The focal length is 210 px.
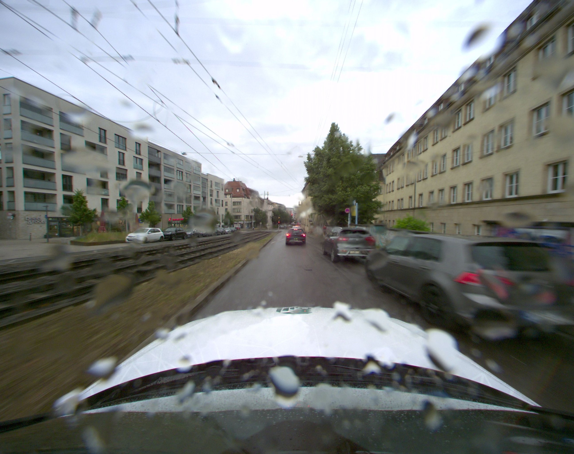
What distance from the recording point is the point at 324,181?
24.3 m

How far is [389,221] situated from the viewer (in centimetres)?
4529

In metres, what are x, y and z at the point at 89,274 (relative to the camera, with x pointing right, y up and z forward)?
(-6.42, -1.55, 6.84)

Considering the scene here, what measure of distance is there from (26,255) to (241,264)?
14.8 m

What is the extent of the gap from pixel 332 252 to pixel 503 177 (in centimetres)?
1710

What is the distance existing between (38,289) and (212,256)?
559 centimetres

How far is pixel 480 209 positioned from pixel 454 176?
212 inches

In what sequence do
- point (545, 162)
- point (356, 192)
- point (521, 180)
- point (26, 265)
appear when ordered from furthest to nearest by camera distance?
point (356, 192) > point (521, 180) > point (545, 162) > point (26, 265)

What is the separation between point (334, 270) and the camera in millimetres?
8532

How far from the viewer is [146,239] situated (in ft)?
69.3

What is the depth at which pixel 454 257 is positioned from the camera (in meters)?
3.19

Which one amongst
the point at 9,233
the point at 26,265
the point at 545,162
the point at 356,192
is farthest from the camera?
the point at 9,233

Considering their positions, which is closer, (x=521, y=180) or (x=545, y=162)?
(x=545, y=162)

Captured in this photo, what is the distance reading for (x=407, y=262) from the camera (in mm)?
4158

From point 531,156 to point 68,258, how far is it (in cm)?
2770

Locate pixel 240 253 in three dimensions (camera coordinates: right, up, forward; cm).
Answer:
(-259, -139, 1104)

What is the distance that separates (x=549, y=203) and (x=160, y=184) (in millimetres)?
58226

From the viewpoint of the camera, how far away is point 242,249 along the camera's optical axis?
12668 millimetres

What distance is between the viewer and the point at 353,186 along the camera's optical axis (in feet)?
88.3

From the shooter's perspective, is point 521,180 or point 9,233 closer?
point 521,180

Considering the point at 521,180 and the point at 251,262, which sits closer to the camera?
the point at 251,262

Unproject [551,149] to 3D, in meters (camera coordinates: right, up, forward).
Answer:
(15.80, 4.53, 13.04)

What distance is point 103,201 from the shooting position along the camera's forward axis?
1463 inches
